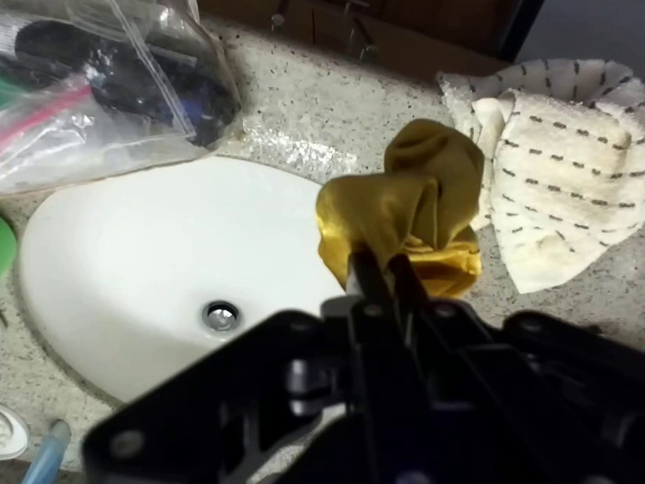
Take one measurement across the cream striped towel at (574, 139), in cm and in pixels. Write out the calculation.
True span: about 16.0 cm
Edges: (554, 59), (604, 252)
Apparent span = sqrt((604 - 554)^2 + (252 - 59)^2) = 199 px
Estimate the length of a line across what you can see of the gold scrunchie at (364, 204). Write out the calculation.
True span: about 5.1 cm
Edges: (316, 206), (478, 209)
Apparent span = sqrt((478 - 316)^2 + (209 - 206)^2) = 162 px
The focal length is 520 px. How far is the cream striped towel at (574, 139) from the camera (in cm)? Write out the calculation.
Depth = focal length * true span / apparent span = 520 * 16.0 / 199 = 41.8 cm
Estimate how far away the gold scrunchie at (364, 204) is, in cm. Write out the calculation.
Depth = focal length * true span / apparent span = 520 * 5.1 / 162 = 16.4 cm
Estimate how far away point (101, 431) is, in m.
0.09
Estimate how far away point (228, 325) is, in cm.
65.3
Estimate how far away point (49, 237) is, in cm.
49.9
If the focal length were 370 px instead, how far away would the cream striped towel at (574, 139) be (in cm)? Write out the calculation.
Depth = focal length * true span / apparent span = 370 * 16.0 / 199 = 29.7 cm
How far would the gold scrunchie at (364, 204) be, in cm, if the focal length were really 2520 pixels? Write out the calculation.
Depth = focal length * true span / apparent span = 2520 * 5.1 / 162 = 79.3 cm
